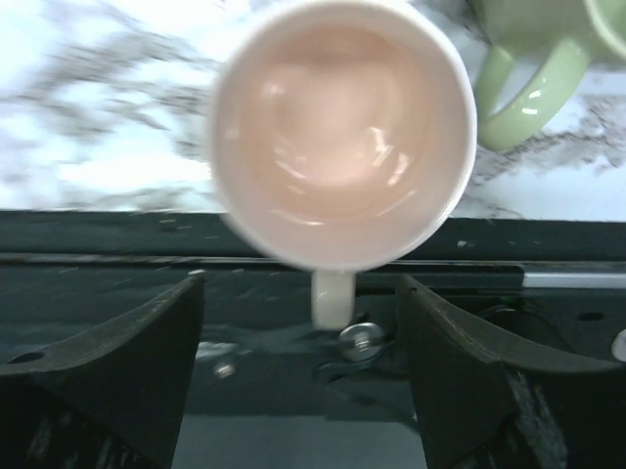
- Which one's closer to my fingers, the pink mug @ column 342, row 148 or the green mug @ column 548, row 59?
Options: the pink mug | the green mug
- the pink mug
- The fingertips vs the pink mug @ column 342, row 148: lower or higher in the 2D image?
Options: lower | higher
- lower
